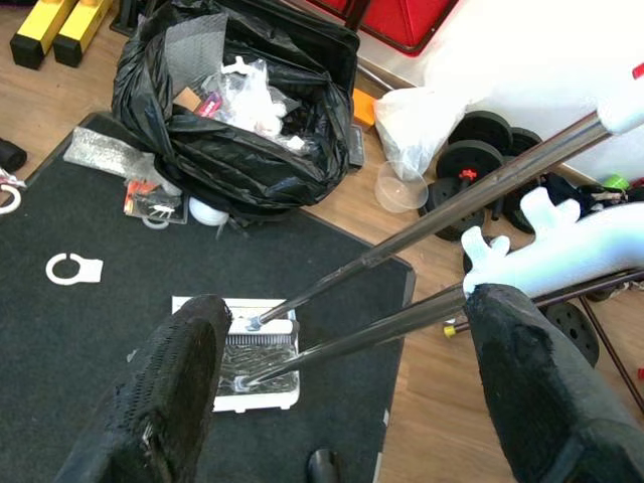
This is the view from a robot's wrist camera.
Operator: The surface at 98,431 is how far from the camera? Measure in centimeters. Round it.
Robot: The surface at 98,431 sits about 6 cm away.
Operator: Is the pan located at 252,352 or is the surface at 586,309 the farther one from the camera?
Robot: That would be the surface at 586,309.
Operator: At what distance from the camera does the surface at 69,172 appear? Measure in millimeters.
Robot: 877 mm, roughly.
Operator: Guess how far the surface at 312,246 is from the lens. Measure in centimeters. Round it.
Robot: I'd estimate 104 cm.
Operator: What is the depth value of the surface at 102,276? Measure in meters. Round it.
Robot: Looks like 0.81 m.
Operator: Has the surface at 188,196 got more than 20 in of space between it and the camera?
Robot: yes
